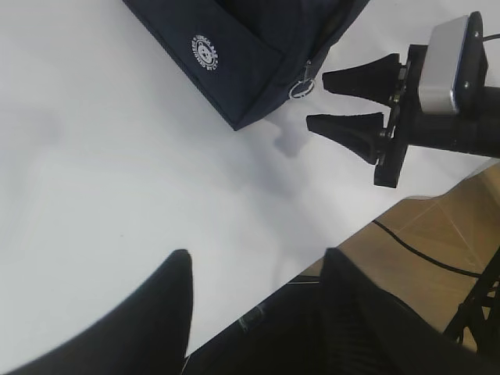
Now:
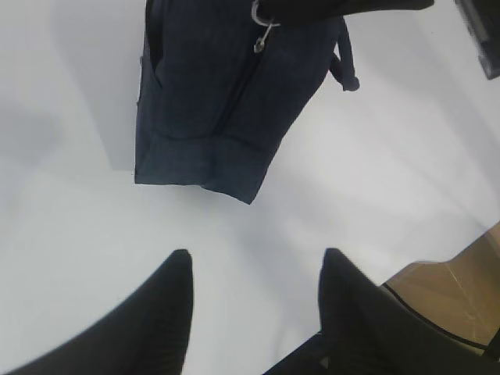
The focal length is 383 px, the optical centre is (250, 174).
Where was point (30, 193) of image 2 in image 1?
[32, 146]
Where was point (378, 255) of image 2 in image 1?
[372, 193]
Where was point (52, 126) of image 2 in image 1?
[48, 81]
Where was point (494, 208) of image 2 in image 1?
hidden
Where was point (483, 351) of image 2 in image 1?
[476, 279]
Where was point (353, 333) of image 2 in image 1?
on the gripper
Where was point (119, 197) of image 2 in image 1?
[119, 147]
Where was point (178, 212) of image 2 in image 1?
[176, 160]
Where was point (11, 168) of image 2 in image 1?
[11, 123]
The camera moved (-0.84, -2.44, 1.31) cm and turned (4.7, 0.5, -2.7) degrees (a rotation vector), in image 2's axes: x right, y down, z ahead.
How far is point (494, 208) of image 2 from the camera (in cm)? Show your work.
In image 1: hidden, so can't triangulate
Estimated depth ≈ 50.2 cm
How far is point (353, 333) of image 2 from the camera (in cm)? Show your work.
In image 1: it moves with the camera, so can't triangulate
Estimated depth ≈ 8.7 cm
